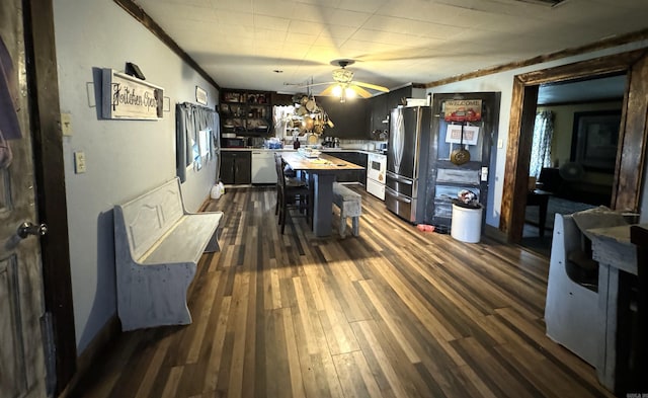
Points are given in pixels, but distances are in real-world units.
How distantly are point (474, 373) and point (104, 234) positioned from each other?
2.32 metres

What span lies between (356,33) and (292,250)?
2.30 m

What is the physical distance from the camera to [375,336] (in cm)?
226

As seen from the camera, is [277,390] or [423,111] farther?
[423,111]

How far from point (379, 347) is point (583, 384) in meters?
1.10

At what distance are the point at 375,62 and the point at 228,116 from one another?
15.1 ft

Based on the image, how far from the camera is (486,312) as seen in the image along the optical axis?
8.51 feet

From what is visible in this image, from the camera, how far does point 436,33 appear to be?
3.08m

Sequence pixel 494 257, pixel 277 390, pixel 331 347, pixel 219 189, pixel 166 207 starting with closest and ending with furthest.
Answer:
pixel 277 390 < pixel 331 347 < pixel 166 207 < pixel 494 257 < pixel 219 189

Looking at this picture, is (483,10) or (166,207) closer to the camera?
(483,10)

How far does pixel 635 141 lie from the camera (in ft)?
9.36

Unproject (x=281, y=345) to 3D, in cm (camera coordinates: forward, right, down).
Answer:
(214, -26, 92)

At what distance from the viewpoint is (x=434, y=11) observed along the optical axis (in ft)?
8.31

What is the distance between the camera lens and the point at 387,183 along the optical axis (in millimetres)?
5848

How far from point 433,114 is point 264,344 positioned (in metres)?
3.72

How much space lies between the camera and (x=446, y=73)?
5055 mm

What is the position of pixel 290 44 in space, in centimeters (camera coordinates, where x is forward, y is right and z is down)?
(360, -36, -162)

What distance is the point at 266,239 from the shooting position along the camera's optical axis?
4188 millimetres

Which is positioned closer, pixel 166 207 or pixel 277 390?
pixel 277 390

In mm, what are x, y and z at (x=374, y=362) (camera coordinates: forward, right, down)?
(2012, 293, 954)

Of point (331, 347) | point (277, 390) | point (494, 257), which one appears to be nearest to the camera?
point (277, 390)

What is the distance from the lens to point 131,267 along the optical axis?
2209mm

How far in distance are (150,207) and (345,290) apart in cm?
171
